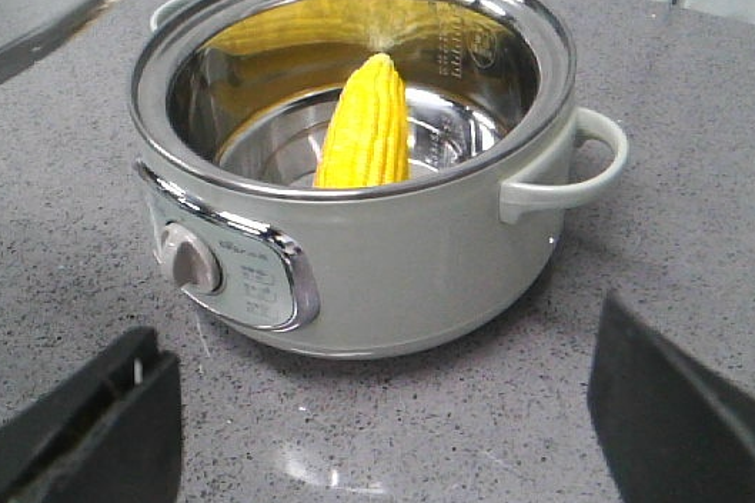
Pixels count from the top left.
Input: Measuring each object's horizontal distance from the right edge of the image, which is closer, the knob or the corn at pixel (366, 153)? Return JSON.
Output: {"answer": "the corn"}
Input: If the corn were pushed straight toward the knob, which way would it move from the camera's view, left or right? Return JSON.
Output: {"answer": "left"}
Input: If the items were listed from top to bottom as they appear in the image, would the knob come after the corn? Return JSON.
Output: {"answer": "yes"}
